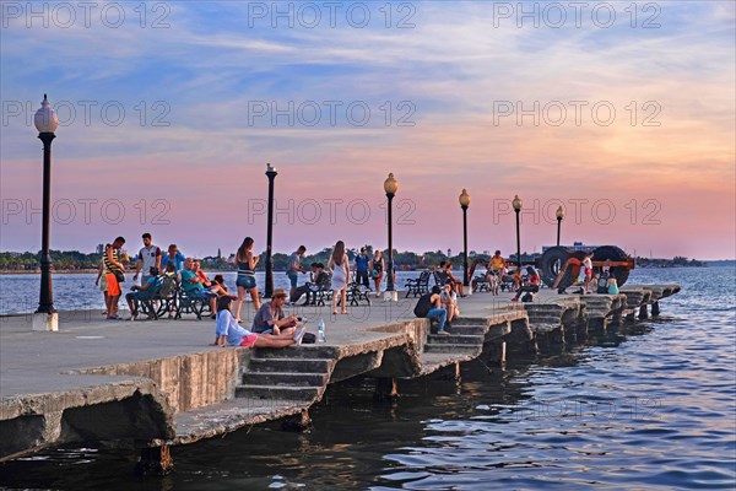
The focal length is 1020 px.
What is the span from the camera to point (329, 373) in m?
13.7

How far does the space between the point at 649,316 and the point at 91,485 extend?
48.5m

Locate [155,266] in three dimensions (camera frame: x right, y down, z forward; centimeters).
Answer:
(-436, 44, 2094)

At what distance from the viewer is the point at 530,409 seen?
64.4 ft

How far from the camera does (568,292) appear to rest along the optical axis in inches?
1671

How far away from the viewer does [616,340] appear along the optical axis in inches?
1521

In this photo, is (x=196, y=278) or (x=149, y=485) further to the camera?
(x=196, y=278)

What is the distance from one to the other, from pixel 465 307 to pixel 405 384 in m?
7.31

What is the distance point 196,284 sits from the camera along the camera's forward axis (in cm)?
2064

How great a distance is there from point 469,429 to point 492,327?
7002 millimetres

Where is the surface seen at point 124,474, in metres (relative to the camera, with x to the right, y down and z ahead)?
(-2.84, 2.67, 11.93)

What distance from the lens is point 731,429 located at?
17.8m

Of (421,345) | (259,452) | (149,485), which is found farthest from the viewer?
(421,345)

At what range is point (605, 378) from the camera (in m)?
25.5

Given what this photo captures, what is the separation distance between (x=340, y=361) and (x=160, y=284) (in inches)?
245

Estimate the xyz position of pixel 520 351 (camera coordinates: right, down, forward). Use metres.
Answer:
(4.71, 3.27, 31.55)

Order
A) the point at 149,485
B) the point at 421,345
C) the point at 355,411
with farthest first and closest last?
the point at 421,345 → the point at 355,411 → the point at 149,485

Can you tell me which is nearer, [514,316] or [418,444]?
[418,444]

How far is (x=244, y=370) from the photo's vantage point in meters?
13.8

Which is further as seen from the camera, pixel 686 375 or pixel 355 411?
pixel 686 375

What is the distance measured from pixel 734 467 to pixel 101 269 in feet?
43.1

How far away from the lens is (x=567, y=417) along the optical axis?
18828 mm

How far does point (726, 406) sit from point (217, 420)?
1243cm
